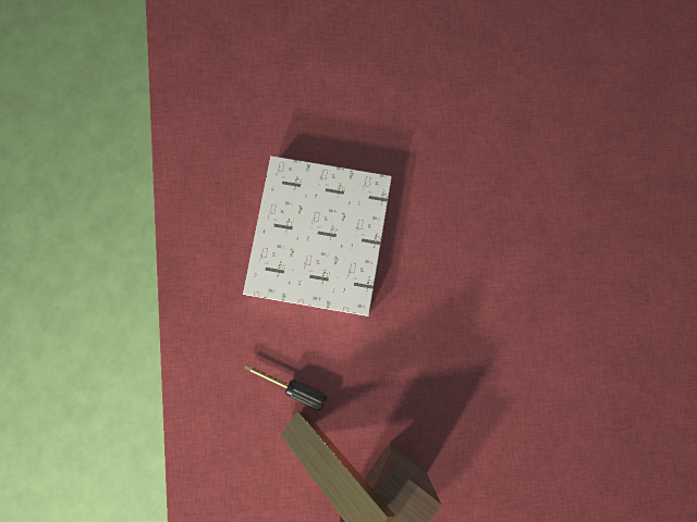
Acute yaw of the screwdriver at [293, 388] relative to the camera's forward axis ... 66°
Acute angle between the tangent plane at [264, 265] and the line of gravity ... 90°
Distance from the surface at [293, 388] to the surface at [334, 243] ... 21 cm
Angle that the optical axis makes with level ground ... 84°
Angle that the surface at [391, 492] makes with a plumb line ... 90°
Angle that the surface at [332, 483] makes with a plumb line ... 53°
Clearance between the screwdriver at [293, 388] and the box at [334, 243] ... 10 cm
